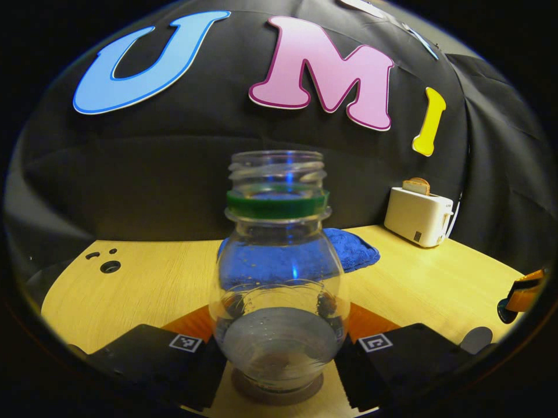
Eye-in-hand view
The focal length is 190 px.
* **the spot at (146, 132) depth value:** 256 millimetres
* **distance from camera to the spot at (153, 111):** 240 millimetres
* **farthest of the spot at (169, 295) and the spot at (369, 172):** the spot at (369, 172)
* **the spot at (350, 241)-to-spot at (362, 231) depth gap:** 114 millimetres
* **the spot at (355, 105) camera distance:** 320 millimetres
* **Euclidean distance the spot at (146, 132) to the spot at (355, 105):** 430 millimetres
